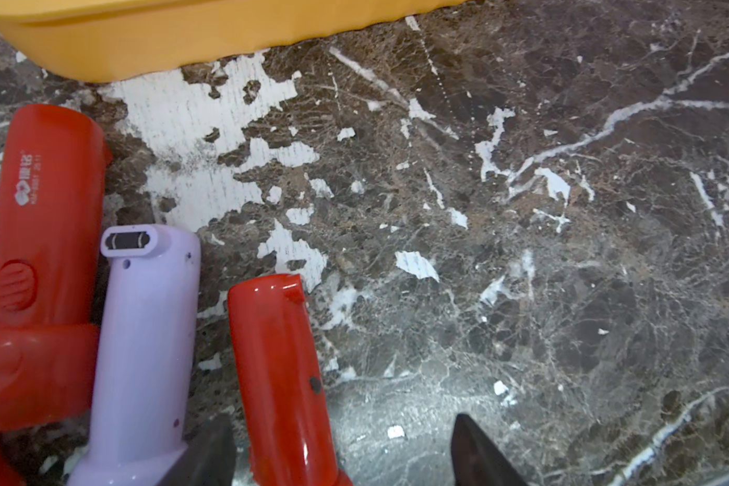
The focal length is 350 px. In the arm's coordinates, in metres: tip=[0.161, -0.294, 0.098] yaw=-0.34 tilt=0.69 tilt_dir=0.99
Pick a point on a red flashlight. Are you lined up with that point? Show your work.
Red flashlight: pixel (26, 363)
Going straight down, the gripper lands at: (315, 384)
Error right in the image ≈ -0.107 m
Error up in the image ≈ 0.012 m
Image right, in the arm's axes = (cos(yaw), sin(yaw)) = (cos(-0.34), sin(-0.34)) = (0.943, -0.333)
Image up, in the arm's axes = (-sin(yaw), cos(yaw)) = (0.333, 0.943)
Move = error right × image right + error up × image up = -0.107 × (0.943, -0.333) + 0.012 × (0.333, 0.943) = (-0.097, 0.047) m
Goal = tip + move = (0.161, -0.294) + (-0.097, 0.047) = (0.064, -0.247) m
Distance to move = √((-0.097)² + 0.047²) = 0.108 m
Lined up (within 0.02 m)? 0.108 ≥ 0.02, so no
